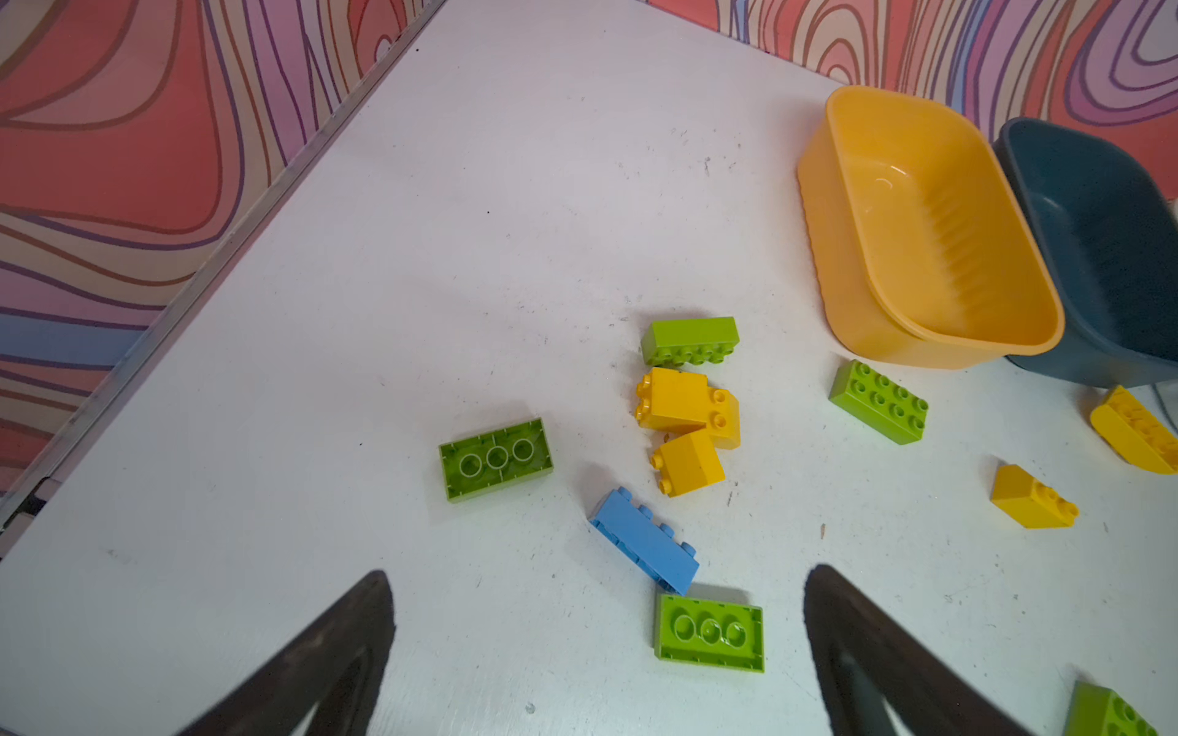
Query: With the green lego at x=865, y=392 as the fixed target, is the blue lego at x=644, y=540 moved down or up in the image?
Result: up
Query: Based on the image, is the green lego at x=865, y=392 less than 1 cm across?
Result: no
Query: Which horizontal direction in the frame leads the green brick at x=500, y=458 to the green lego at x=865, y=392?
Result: right
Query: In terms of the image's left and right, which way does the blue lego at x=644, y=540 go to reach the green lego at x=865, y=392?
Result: right
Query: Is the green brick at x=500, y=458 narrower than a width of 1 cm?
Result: no
